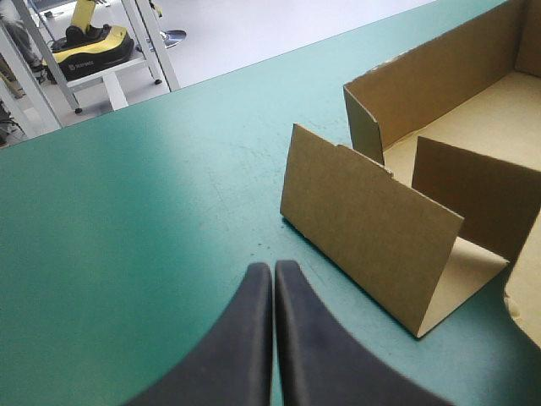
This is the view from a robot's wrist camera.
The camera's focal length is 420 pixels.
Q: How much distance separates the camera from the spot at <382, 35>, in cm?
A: 76.4 centimeters
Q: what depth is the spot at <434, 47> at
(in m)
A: 0.452 meters
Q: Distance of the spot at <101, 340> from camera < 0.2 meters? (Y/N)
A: N
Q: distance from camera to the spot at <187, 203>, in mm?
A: 486 millimeters
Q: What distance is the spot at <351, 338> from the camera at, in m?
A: 0.078 meters
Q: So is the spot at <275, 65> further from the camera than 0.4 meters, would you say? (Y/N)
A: Y
